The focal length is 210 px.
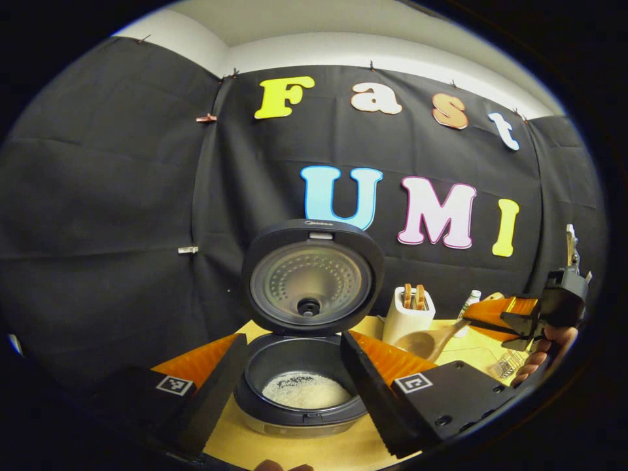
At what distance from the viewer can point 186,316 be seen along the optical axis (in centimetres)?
78.9

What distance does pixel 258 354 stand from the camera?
296 mm

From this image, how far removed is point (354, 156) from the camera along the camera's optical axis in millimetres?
806

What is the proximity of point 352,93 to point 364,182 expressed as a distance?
53.0 centimetres

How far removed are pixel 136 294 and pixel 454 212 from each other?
1327 millimetres

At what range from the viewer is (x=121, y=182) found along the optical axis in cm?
46.4

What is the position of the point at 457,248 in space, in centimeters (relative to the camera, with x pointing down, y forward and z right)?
(6.1, 74.6, 62.3)

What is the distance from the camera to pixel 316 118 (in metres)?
0.81

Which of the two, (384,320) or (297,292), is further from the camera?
(384,320)

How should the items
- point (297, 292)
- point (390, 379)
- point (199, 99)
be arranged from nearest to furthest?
1. point (390, 379)
2. point (297, 292)
3. point (199, 99)

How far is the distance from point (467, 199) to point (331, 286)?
30.88 inches

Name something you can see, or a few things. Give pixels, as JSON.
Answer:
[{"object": "rice cooker", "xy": [303, 399]}]

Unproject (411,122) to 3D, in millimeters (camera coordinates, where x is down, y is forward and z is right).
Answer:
(-577, 740, 458)

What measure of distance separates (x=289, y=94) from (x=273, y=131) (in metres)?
0.26

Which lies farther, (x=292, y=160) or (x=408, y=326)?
(x=292, y=160)

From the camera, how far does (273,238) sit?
0.28 meters

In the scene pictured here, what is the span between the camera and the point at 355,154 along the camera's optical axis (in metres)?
0.81

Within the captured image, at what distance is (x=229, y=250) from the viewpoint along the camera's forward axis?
0.89 meters
